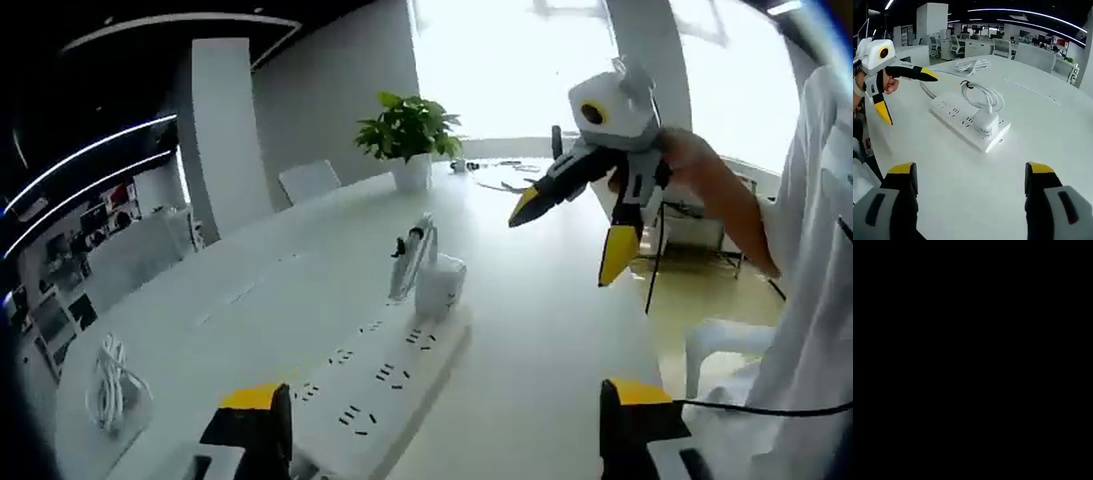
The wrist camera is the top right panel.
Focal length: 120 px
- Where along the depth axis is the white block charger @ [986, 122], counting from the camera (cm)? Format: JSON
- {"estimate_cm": 18.8}
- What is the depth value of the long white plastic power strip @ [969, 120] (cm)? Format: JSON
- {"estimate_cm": 24.5}
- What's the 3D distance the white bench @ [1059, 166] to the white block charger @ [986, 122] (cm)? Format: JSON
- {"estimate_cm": 20.5}
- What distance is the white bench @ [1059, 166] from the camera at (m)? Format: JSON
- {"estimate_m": 0.192}
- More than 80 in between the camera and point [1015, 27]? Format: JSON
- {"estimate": true}
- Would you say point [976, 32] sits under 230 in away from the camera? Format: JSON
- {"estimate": true}
